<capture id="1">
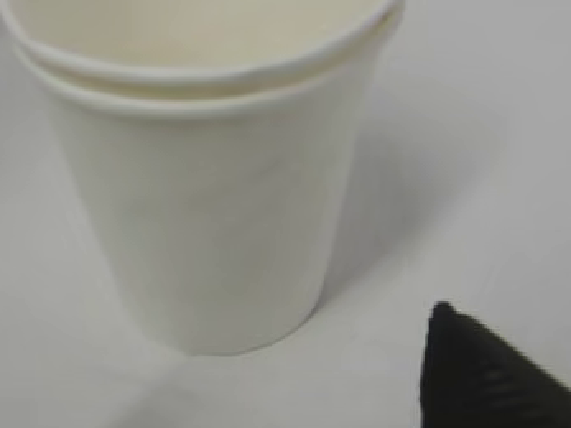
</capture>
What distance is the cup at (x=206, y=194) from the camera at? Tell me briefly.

I'd estimate 14.7 cm.

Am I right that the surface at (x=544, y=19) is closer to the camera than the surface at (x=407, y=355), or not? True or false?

false

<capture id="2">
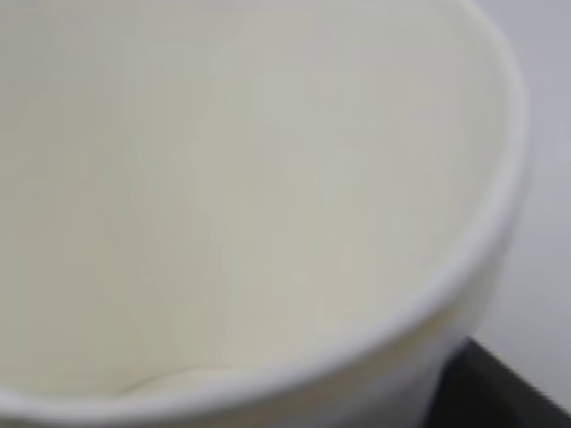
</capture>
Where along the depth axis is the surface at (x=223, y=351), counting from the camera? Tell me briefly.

Its depth is about 14.8 cm.

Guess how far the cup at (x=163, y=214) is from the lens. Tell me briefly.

The camera is 12.9 cm from the cup at (x=163, y=214).

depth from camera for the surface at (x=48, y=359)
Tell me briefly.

12.8 cm from the camera.

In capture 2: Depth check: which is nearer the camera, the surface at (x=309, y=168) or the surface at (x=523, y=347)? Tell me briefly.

The surface at (x=309, y=168) is the nearer one.

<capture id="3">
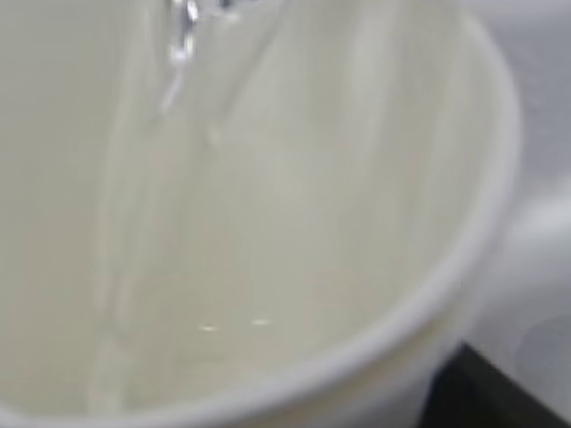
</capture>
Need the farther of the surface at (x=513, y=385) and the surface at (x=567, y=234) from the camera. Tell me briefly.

The surface at (x=567, y=234), it's more distant.

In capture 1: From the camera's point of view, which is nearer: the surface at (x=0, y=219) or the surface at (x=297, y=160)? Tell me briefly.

That would be the surface at (x=297, y=160).

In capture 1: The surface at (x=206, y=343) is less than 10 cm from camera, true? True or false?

false

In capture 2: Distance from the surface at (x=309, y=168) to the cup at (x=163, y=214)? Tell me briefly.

I'd say 2.6 cm.

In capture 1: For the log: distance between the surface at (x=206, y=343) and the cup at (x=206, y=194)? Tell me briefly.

I get 5.2 cm.

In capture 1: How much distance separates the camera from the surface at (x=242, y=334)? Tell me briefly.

The depth is 18.5 cm.

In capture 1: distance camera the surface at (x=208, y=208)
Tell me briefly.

I'd say 15.0 cm.

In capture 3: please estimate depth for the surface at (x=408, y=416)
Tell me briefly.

Roughly 11.1 cm.

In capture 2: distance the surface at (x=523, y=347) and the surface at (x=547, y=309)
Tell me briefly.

Around 1.3 cm.

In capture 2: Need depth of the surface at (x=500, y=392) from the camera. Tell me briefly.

It's roughly 9.8 cm from the lens.

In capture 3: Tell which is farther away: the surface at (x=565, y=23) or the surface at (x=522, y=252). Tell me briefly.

The surface at (x=565, y=23), I'd say.

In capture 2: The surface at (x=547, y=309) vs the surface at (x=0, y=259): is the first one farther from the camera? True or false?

true

